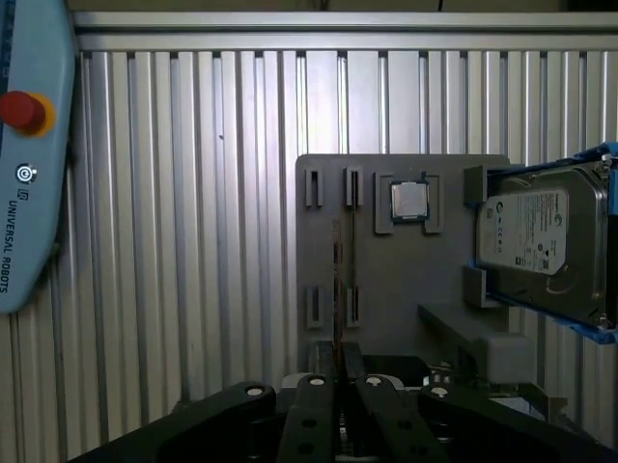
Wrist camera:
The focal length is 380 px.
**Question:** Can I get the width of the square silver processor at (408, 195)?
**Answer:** 32 mm

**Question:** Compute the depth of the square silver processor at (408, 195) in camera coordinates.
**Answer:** 349 mm

